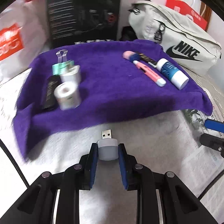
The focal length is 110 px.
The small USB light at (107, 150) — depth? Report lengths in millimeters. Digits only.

108

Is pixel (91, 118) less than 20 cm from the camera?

yes

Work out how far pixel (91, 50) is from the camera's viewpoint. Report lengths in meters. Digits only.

0.232

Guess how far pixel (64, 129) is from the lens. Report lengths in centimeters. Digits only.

12.5

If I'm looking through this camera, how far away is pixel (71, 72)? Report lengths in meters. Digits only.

0.153

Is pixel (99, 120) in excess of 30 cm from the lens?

no

